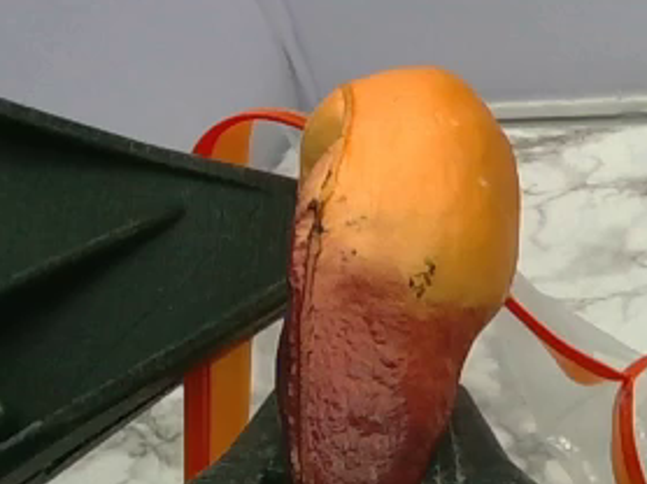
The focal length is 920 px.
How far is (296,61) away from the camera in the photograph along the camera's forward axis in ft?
2.964

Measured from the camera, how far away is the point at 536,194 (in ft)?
2.227

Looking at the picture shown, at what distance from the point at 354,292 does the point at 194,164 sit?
0.069 metres

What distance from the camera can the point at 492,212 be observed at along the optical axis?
108mm

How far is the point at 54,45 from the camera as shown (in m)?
0.705

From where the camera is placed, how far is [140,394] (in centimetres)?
14.5

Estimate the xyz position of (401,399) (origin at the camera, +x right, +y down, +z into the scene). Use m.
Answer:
(0.009, 0.017, 0.100)

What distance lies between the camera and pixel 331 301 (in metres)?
0.102

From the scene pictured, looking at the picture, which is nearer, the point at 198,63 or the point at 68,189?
the point at 68,189

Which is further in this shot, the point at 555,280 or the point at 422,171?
the point at 555,280

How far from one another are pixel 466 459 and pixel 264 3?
80.6 centimetres

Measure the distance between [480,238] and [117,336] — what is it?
68 millimetres

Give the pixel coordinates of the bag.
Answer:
[594,401]

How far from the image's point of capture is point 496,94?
2.659ft

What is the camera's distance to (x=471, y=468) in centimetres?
10.1

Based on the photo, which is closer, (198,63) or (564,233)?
(564,233)

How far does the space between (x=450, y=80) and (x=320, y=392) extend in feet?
0.149

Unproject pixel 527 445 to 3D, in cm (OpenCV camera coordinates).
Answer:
(11.3, 11.3, 49.7)
